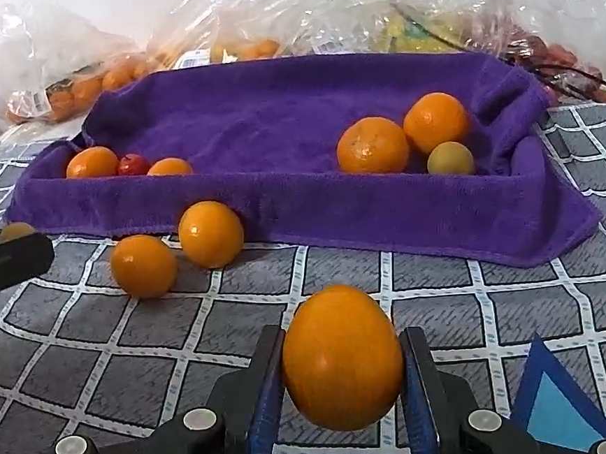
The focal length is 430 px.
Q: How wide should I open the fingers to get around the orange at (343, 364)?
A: 3.1 centimeters
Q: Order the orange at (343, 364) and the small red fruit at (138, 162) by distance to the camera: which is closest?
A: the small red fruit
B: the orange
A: B
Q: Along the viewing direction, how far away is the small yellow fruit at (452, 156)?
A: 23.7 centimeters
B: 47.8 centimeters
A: A
